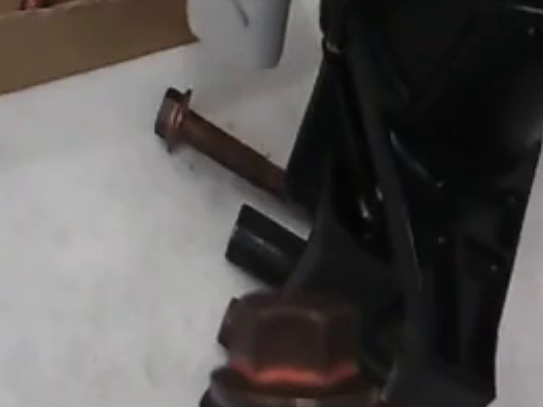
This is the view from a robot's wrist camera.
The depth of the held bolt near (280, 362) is 0.102 meters.
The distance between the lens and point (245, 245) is 0.312 meters.
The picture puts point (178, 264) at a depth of 0.319 meters.
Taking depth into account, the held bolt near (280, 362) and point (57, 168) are 0.232 meters apart.
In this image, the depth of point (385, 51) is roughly 0.243 meters.
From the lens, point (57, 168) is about 0.323 meters away.
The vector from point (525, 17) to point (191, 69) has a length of 0.164 meters.
